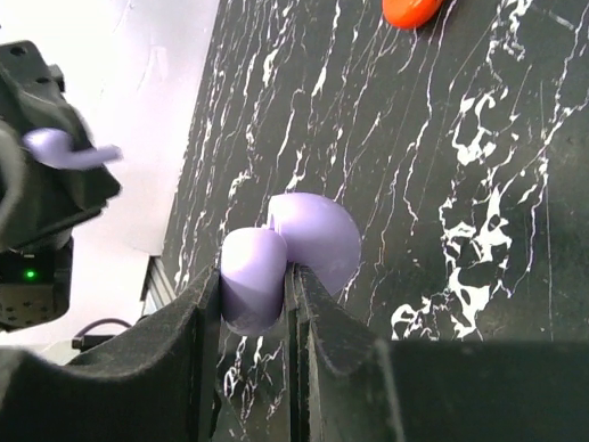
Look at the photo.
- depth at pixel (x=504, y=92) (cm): 24.5
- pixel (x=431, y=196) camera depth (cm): 27.9
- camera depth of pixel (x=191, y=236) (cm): 66.3
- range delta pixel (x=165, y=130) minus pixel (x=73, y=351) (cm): 24.4
